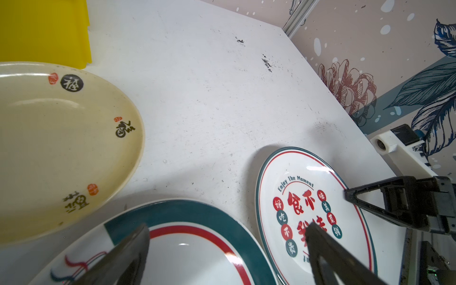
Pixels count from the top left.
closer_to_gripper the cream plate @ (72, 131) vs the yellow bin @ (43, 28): the cream plate
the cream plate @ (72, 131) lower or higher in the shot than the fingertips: higher
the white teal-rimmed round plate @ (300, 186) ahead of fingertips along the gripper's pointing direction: 136mm
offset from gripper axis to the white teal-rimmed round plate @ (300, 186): 120mm to the right, 92mm down
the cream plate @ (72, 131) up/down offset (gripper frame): 25mm up
